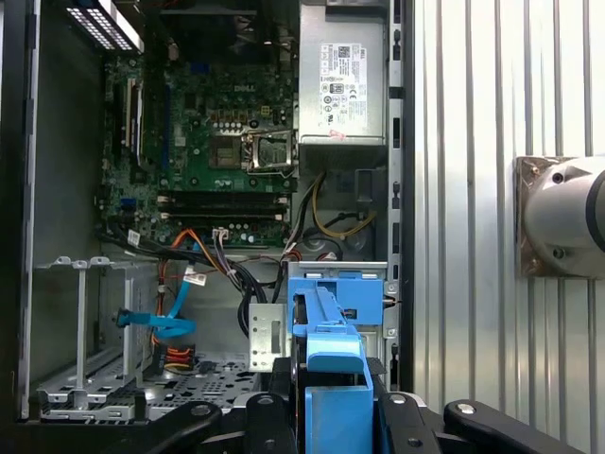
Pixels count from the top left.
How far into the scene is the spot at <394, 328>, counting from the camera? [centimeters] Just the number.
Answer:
32.3
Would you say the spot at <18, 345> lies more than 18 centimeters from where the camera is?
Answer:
yep
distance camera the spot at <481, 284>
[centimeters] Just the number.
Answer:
49.4
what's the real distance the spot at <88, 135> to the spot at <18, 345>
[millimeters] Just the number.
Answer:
245
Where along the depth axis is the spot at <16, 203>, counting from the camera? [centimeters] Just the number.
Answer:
31.9
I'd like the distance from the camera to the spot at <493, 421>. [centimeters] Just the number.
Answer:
10.5
